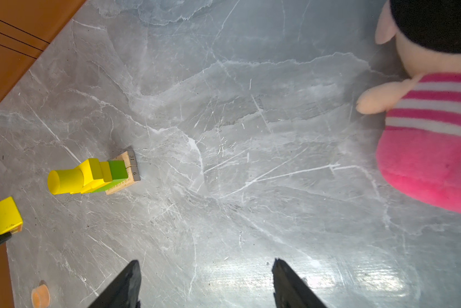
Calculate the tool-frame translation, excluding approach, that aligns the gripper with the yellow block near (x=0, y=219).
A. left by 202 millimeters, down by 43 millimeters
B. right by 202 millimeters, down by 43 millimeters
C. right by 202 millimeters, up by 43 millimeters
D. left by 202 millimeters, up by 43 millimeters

A

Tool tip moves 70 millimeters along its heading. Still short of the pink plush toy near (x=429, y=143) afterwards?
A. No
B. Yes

A

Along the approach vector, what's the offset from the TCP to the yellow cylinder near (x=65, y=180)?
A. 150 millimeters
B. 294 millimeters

A

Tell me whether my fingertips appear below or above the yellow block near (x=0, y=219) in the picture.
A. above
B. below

B

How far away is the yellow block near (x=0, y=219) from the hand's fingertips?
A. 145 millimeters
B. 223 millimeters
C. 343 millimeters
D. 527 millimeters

B

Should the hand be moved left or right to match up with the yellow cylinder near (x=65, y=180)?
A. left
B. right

A

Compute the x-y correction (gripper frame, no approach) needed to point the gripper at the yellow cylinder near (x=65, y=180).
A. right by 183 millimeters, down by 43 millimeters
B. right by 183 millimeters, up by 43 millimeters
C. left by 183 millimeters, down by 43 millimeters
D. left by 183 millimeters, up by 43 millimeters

C

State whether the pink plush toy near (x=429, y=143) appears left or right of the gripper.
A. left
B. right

B

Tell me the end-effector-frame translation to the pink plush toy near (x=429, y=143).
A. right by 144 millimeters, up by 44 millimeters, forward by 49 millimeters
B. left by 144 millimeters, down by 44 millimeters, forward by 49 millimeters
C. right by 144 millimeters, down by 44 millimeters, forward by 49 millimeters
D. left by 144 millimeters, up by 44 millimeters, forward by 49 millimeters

A

